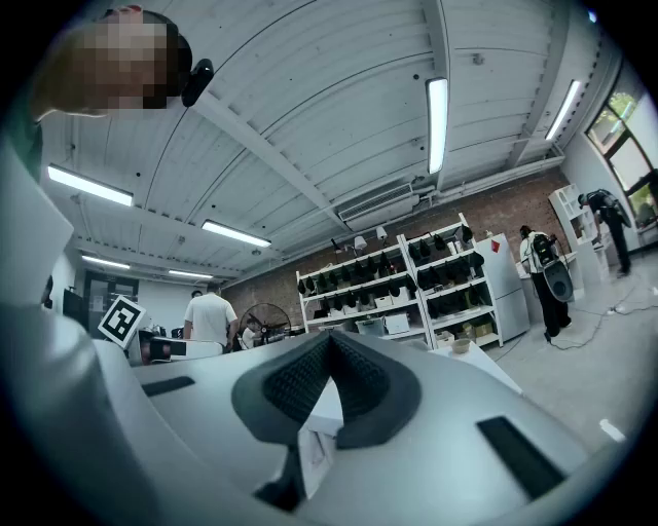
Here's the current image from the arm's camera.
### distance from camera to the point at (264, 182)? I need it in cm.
Approximately 202.8 cm.

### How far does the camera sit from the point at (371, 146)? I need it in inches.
Looks like 70.2 in.

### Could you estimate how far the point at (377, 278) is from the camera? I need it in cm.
Around 262.8 cm.

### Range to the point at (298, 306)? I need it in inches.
Close to 154.9 in.

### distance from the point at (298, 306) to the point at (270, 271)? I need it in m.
Looks like 1.485 m.

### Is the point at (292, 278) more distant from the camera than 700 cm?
no

